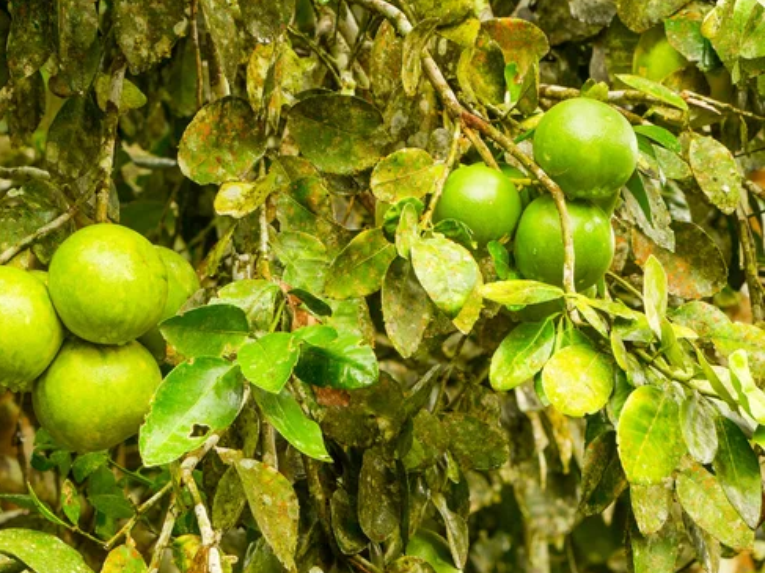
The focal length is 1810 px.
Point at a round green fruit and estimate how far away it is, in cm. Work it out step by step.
Pixel: (95, 394)
Edge pixels: (41, 423), (154, 361)
Apparent size = √((154 - 41)² + (423 - 361)²) = 129 px
True size ≈ 9.0 cm
Distance = focal length × true size / apparent size = 1810 × 9.0 / 129 = 126.3 cm
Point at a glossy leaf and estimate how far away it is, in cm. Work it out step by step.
Pixel: (272, 506)
Edge pixels: (250, 459), (294, 564)
Apparent size = √((294 - 250)² + (564 - 459)²) = 114 px
True size ≈ 7.4 cm
Distance = focal length × true size / apparent size = 1810 × 7.4 / 114 = 117.5 cm
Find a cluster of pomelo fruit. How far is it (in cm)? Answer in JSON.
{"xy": [95, 338], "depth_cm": 124.4}
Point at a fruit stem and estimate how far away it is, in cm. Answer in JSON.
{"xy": [479, 124], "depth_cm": 121.9}
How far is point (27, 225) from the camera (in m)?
1.314
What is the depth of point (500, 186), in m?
1.184
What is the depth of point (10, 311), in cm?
121.9
